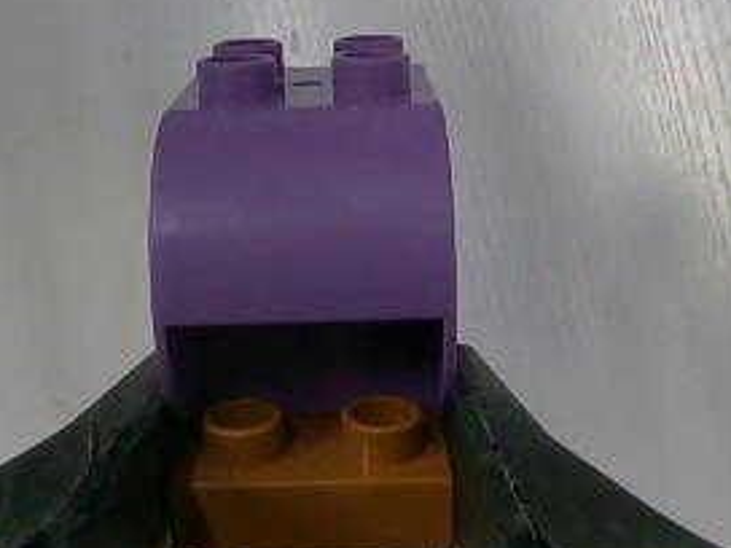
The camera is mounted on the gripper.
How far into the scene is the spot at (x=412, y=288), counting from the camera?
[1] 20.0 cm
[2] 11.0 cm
[2]

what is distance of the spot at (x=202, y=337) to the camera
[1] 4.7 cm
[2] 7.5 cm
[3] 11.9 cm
[3]

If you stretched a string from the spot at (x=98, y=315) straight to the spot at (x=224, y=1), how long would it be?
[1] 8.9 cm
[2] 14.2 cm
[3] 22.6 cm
[2]

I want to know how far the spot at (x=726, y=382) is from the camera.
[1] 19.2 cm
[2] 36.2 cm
[2]

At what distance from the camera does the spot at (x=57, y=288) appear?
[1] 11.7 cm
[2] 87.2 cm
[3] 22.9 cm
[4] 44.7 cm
[4]

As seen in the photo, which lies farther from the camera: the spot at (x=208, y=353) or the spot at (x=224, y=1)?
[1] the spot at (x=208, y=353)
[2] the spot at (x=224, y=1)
[2]

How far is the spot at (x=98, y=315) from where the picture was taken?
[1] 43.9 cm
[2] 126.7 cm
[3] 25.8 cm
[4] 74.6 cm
[1]

